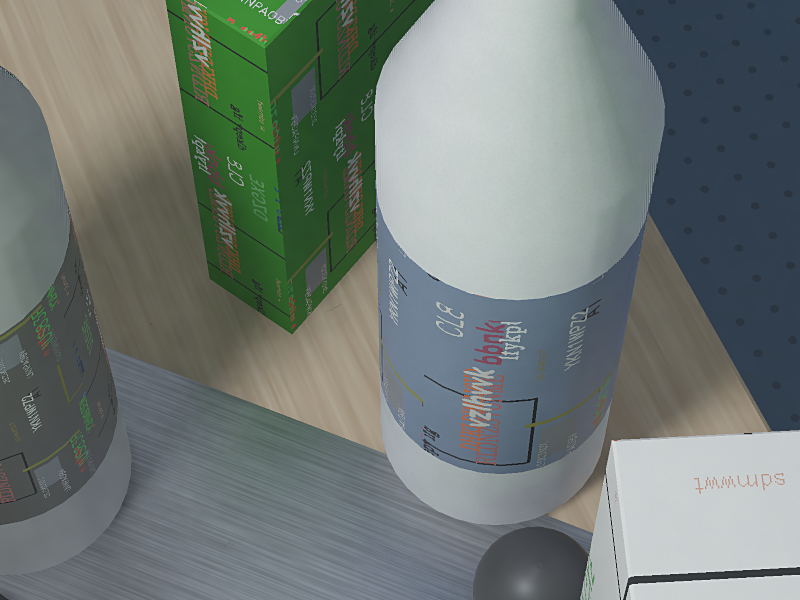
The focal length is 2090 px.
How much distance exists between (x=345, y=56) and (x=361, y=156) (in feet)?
0.20

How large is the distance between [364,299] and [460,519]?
0.09 metres

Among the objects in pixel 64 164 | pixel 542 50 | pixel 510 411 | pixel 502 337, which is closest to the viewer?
pixel 542 50

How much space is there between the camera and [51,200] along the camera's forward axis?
21.44 inches

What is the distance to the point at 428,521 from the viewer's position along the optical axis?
0.69 metres

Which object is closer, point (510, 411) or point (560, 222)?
point (560, 222)

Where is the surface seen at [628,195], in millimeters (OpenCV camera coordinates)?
(59, -27, 537)

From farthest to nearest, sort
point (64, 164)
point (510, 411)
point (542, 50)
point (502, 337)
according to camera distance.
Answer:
point (64, 164) → point (510, 411) → point (502, 337) → point (542, 50)

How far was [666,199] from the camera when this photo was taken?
57.75 inches

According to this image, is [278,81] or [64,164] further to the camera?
[64,164]

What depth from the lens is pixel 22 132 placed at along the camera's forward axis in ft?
1.74

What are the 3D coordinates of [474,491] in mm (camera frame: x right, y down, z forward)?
(24, 61, 670)

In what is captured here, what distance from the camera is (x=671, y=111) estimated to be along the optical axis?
1.50 meters

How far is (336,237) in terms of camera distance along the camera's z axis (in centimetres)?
71.3

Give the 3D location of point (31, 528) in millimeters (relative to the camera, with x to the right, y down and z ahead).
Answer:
(-115, 71, 655)

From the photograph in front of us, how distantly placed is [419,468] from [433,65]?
0.637 feet

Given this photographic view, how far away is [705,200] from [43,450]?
0.91 metres

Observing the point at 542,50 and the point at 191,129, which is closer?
the point at 542,50

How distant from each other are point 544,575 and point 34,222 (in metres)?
0.20

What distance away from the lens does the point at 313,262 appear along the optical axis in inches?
27.86

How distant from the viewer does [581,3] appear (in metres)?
0.49

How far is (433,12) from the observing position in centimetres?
52.1

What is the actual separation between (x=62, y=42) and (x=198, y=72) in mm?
185
